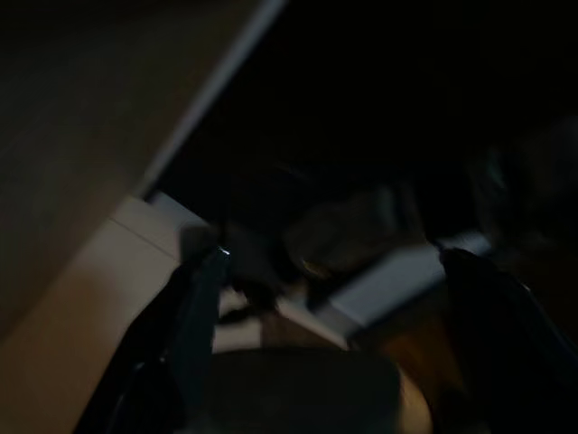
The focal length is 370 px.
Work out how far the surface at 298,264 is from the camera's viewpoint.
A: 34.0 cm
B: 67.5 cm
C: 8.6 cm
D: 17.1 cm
A: 34.0 cm
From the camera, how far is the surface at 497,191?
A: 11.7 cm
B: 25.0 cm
B: 25.0 cm
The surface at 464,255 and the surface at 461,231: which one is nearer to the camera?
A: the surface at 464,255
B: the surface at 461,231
A: the surface at 464,255
